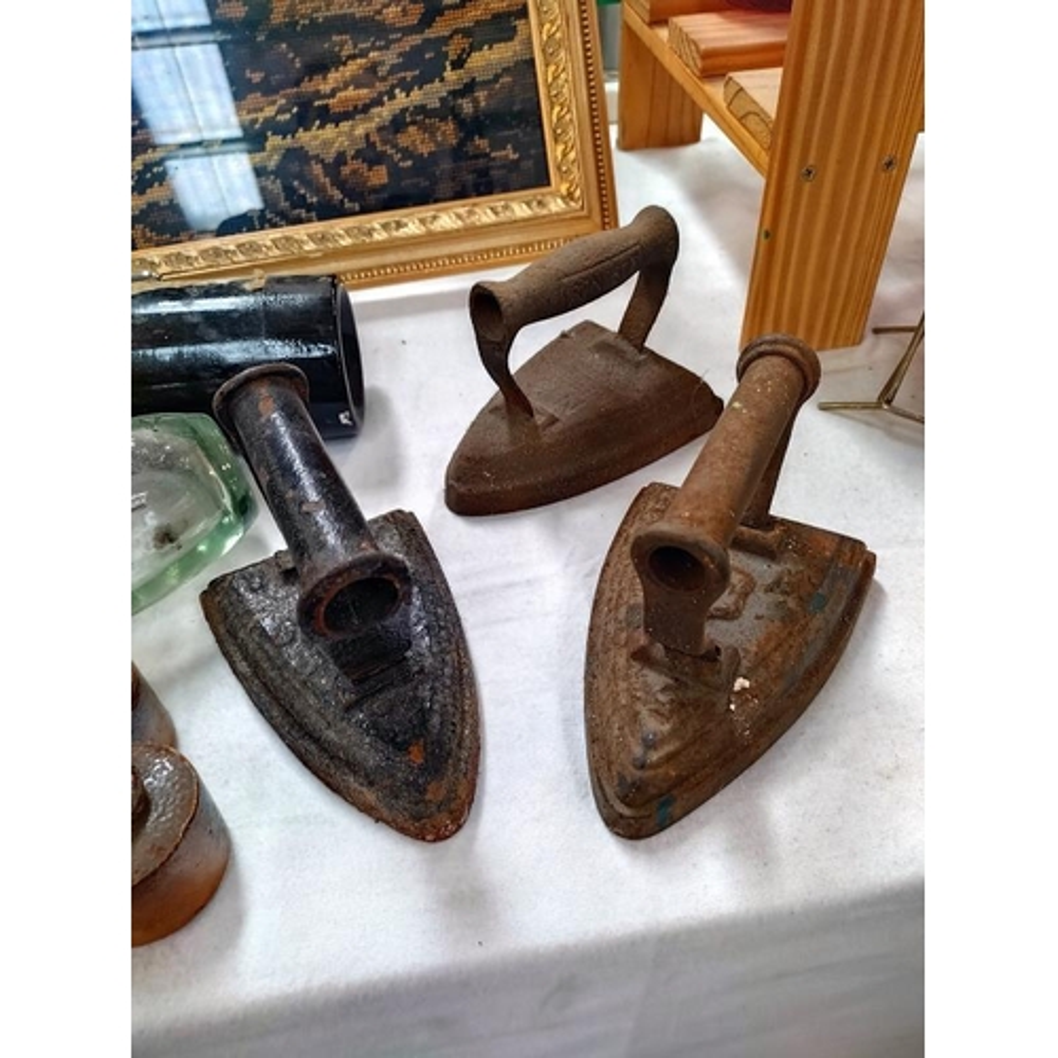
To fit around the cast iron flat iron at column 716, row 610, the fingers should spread 3 inches.
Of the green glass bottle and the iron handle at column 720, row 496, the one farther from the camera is the green glass bottle.
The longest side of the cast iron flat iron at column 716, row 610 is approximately 7 inches.
